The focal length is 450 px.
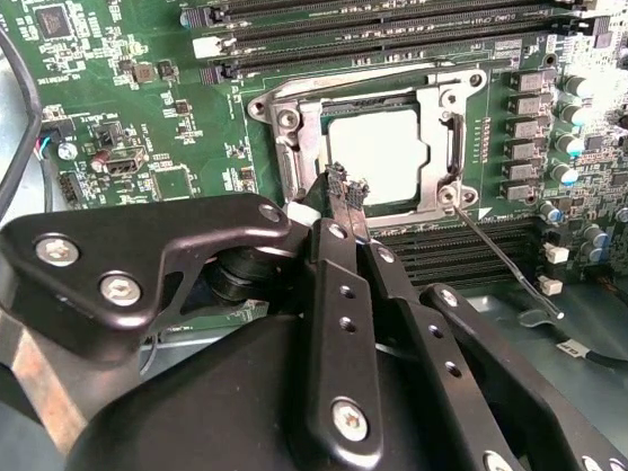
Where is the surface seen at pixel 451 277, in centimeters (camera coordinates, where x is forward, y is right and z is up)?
(24.3, 7.4, -2.3)

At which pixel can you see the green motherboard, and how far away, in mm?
(112, 91), 182 mm

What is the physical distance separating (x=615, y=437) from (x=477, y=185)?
0.385 feet

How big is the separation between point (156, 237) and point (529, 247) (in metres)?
0.204

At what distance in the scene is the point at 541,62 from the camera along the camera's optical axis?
189mm

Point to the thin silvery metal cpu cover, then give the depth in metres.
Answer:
(370, 91), 0.188 metres

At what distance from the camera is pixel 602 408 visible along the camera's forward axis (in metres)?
0.192

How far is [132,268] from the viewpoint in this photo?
0.079 meters

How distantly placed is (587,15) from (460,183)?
0.081 m

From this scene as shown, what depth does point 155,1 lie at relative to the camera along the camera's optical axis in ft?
0.548

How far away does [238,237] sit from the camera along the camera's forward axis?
0.104 meters

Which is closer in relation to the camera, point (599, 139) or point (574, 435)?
point (574, 435)

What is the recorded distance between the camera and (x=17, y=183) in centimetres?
16.0

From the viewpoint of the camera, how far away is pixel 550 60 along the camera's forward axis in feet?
0.621

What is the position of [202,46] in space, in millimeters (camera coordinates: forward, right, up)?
(160, -41, 69)

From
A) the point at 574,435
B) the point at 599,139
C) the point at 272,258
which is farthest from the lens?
the point at 599,139

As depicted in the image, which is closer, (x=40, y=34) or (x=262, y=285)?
(x=262, y=285)

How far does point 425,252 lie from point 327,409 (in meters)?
0.177

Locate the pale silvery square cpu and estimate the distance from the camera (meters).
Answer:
[376,153], 0.196 meters

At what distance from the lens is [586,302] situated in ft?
0.787

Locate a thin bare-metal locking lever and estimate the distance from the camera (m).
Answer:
(505,261), 0.235 m
